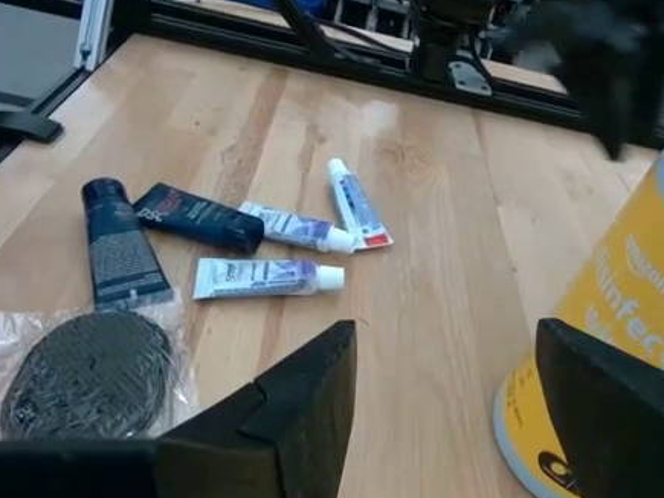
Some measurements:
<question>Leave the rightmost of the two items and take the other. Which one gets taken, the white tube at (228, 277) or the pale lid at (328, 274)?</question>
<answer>the white tube</answer>
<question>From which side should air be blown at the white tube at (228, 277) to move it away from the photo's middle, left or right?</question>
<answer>right</answer>
